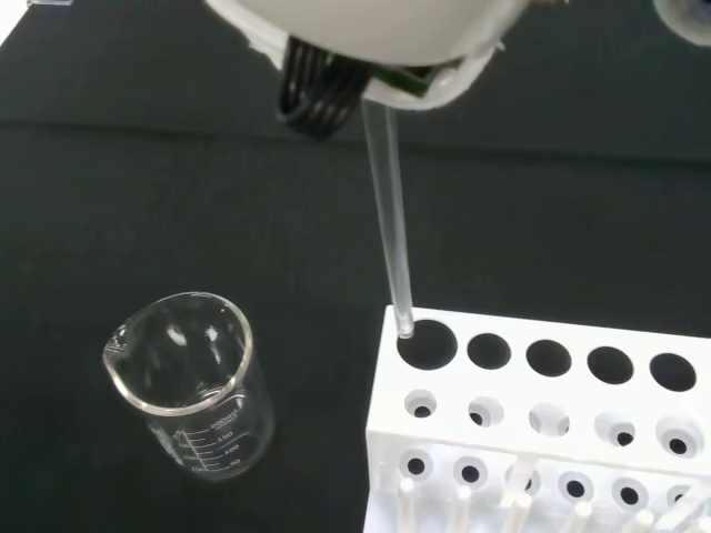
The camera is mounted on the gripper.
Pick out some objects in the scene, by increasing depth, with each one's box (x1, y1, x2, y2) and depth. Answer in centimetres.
- white test tube rack: [364, 308, 711, 533], 31.5 cm
- glass beaker: [103, 292, 274, 481], 38.7 cm

